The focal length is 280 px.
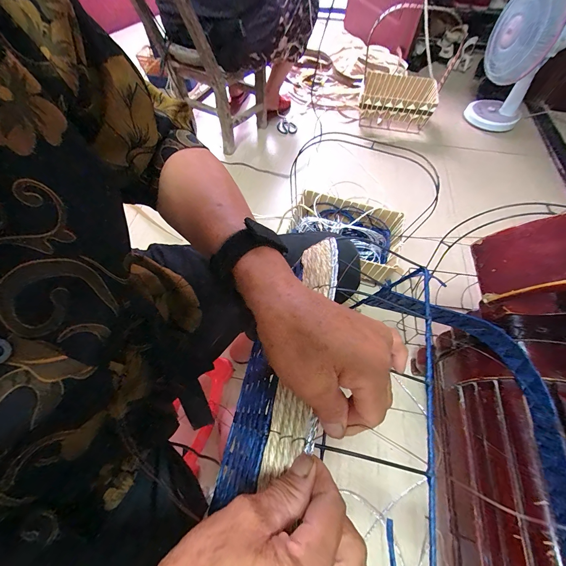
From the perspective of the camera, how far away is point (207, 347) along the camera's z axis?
383 millimetres

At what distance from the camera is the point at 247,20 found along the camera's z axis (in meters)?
0.902

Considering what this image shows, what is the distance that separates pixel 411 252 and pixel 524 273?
654mm

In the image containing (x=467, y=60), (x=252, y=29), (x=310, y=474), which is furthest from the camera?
(x=467, y=60)

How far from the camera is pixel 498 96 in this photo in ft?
4.844

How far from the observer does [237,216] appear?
0.748ft

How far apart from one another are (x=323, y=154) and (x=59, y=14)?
128.5 centimetres

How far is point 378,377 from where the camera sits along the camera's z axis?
0.160 m

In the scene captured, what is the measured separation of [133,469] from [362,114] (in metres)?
1.560

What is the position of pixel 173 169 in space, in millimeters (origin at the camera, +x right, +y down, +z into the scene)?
(-100, -103, 253)

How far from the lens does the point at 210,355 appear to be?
38.0cm

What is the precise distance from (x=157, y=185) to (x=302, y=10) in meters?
1.302

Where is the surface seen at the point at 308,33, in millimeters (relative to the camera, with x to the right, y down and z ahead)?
(110, -1067, 1191)

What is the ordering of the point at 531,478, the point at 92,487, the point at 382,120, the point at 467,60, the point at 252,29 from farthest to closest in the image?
the point at 467,60 > the point at 382,120 > the point at 252,29 > the point at 531,478 > the point at 92,487

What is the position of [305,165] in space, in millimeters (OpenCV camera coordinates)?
(109, -570, 1348)

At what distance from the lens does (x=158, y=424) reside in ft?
1.119

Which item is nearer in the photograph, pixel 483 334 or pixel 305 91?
pixel 483 334

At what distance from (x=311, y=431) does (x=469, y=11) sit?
97.19 inches

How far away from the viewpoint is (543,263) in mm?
359

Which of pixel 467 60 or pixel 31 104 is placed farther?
pixel 467 60

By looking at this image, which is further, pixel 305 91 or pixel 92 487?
pixel 305 91

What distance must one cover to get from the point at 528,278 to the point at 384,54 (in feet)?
6.185

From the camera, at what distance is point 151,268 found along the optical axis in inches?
14.67
